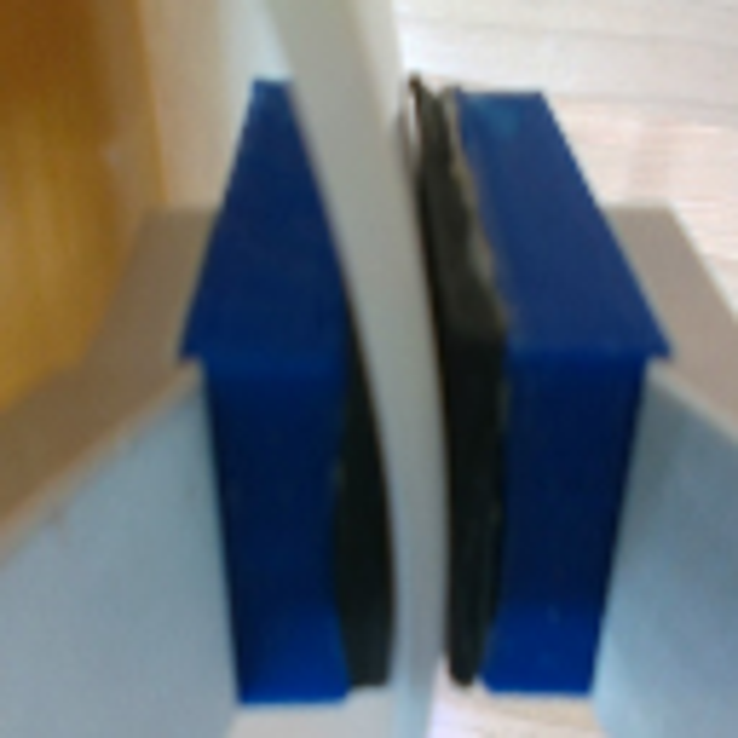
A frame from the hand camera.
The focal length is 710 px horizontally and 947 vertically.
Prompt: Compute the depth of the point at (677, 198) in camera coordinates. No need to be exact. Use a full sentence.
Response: Seen from the camera, the point at (677, 198) lies at a depth of 260 millimetres.

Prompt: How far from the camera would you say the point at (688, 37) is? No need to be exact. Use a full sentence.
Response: In this image, the depth of the point at (688, 37) is roughly 236 millimetres.

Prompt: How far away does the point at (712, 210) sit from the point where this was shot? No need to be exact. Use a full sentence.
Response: Looking through the camera, the point at (712, 210) is about 260 millimetres away.

